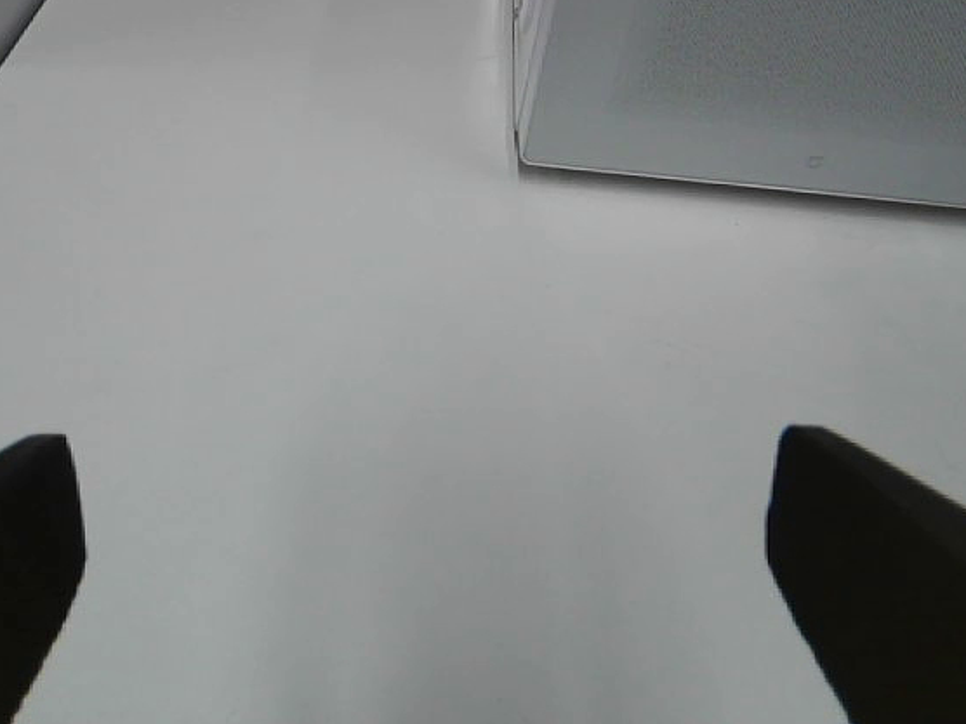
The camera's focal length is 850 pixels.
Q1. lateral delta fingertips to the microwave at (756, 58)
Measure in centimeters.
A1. About 17.7 centimeters right.

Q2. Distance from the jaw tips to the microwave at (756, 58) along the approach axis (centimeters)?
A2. Looks like 36.2 centimeters.

